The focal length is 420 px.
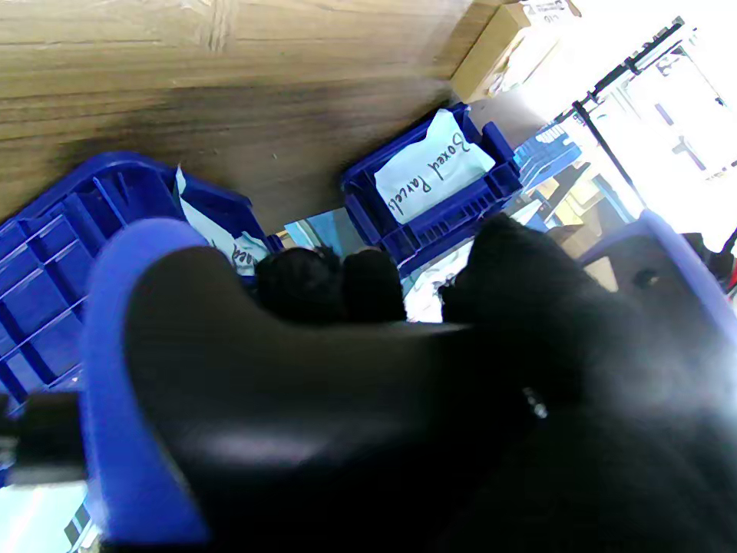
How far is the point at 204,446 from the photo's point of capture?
66mm

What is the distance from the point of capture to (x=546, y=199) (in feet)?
3.64

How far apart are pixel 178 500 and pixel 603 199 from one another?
1.24 metres

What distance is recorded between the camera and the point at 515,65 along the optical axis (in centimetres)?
45.6

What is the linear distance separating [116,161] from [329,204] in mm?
381

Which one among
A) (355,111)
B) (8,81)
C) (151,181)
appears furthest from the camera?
(355,111)

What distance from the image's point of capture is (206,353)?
2.85 inches

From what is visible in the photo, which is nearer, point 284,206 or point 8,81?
point 8,81

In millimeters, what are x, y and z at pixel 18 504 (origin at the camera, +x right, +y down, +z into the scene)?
(-332, 216, 388)

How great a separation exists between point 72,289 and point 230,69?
170mm

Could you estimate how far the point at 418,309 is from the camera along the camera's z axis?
0.78 meters

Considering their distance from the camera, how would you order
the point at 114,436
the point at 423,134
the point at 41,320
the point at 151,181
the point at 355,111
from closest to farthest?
1. the point at 114,436
2. the point at 41,320
3. the point at 151,181
4. the point at 355,111
5. the point at 423,134

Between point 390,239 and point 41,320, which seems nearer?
point 41,320

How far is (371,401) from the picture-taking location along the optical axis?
0.07 meters

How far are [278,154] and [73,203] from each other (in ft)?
0.72

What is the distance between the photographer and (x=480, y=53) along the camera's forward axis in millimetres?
435

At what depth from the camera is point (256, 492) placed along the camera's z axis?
2.65 inches

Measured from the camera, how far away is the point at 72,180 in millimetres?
252

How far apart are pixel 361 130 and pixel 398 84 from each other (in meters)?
0.07

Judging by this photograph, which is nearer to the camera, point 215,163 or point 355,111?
point 215,163

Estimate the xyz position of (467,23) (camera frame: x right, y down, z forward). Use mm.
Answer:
(95, -243, 400)

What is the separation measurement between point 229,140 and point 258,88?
0.180ft

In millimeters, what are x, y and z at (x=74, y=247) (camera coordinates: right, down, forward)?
(-162, -16, 225)
